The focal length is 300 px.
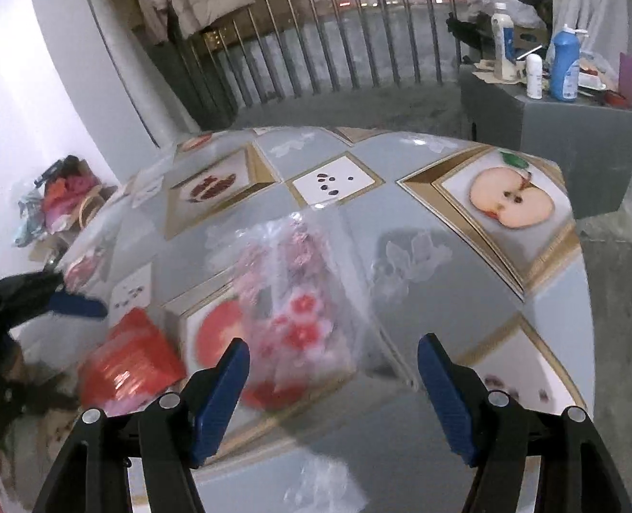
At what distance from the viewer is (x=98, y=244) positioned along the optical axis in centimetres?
31.9

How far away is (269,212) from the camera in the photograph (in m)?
0.239

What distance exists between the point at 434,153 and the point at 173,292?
0.246m

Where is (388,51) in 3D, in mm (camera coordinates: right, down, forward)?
(469, -1399, 1602)

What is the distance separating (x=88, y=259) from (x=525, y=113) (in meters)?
0.820

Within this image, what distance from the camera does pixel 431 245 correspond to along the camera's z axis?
171 mm

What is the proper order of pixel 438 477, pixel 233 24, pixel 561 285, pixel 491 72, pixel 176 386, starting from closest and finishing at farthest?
pixel 438 477, pixel 561 285, pixel 176 386, pixel 491 72, pixel 233 24

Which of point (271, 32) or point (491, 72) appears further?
point (271, 32)

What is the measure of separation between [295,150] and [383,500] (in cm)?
30.8

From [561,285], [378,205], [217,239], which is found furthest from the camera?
[217,239]

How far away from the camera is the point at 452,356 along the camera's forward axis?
125 millimetres

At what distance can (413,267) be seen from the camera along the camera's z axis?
165 mm

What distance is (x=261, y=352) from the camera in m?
0.156

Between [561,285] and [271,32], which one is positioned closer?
[561,285]

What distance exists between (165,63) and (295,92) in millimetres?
1041

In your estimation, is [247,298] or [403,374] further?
[247,298]

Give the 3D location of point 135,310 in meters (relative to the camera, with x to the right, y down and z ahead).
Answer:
(-0.129, 0.037, 0.179)

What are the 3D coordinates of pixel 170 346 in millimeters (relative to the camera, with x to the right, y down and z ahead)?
(-97, 59, 173)

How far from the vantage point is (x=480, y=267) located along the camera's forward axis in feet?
0.497

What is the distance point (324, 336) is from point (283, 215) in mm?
112

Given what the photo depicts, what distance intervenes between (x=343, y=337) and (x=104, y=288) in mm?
254

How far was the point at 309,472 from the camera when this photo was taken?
0.107 m

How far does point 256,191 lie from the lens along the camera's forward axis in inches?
10.58
